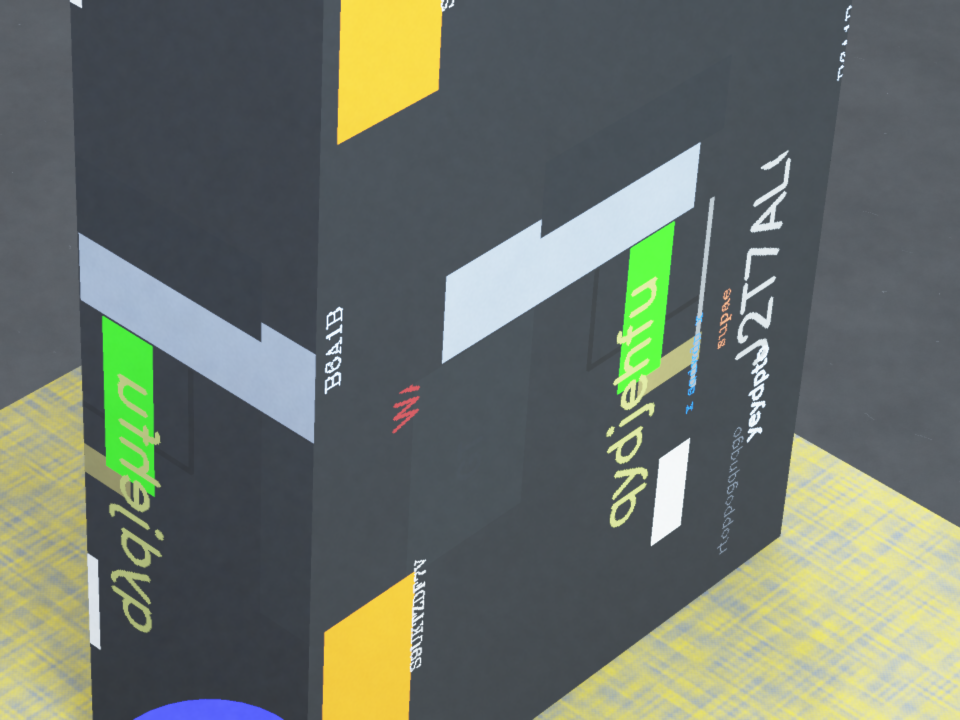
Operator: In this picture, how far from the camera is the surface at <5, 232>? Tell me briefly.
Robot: Looks like 7.5 ft.
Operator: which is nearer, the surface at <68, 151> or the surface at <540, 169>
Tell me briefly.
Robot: The surface at <540, 169>.
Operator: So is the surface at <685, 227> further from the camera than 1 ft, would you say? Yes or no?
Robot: yes
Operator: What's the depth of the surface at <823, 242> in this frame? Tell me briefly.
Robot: Roughly 7.6 ft.
